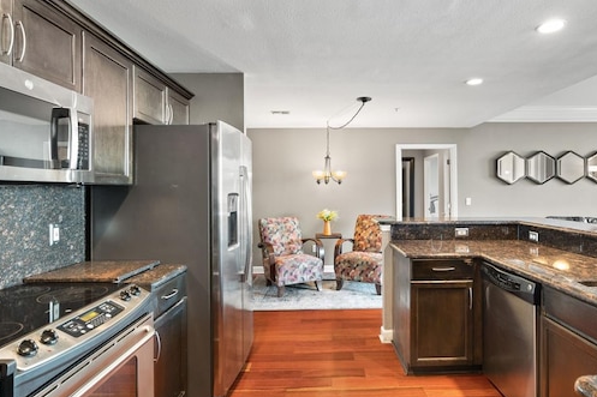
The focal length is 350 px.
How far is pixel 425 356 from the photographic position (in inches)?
97.2

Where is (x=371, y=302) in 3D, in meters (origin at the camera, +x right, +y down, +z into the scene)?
(0.91, 1.28, 4.24)

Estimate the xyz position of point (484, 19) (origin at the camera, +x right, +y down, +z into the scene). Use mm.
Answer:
(1117, -1069, 2001)

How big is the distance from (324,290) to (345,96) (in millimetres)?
2611

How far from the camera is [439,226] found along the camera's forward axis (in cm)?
314

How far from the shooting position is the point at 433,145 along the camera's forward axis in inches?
222

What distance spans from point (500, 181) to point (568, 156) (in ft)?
3.78

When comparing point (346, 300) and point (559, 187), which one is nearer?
point (346, 300)

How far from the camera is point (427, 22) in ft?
6.72

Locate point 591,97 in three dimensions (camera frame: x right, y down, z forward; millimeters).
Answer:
(4050, -1391, 4479)

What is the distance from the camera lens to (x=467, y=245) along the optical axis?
9.39 feet

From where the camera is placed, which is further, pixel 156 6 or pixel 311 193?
pixel 311 193

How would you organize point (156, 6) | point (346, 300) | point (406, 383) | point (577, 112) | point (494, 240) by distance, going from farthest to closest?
point (577, 112) > point (346, 300) > point (494, 240) > point (406, 383) > point (156, 6)

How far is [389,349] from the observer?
2977mm

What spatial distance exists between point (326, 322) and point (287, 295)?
1044 mm

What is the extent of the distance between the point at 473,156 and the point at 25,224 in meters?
5.68

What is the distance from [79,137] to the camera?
167 centimetres

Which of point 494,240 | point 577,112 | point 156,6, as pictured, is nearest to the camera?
point 156,6

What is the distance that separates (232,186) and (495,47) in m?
2.11

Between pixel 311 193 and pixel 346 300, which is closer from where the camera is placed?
pixel 346 300

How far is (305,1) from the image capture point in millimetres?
1891

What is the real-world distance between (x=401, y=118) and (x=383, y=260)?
2617 mm

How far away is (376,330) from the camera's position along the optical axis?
3.40 meters
